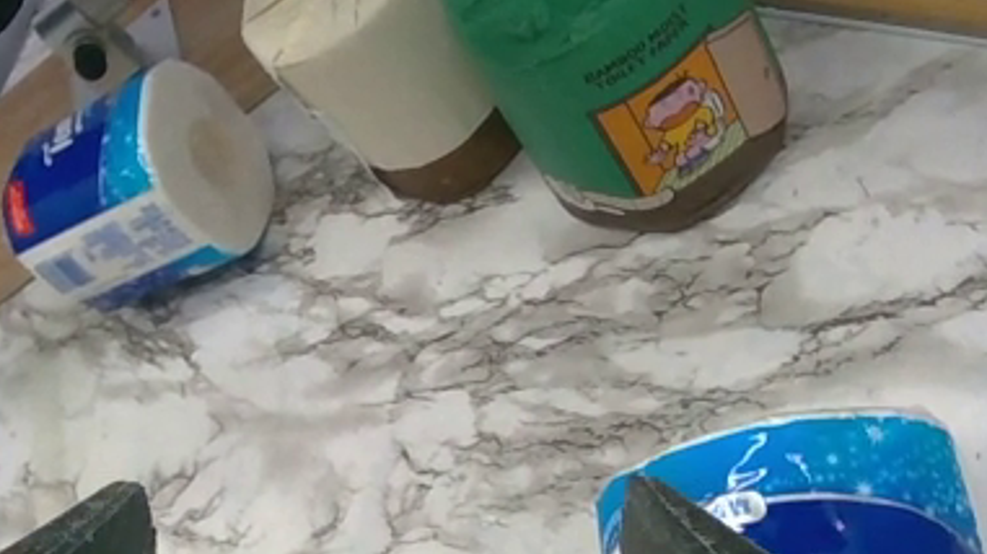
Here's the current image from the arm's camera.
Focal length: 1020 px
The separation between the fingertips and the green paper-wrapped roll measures 25 cm.
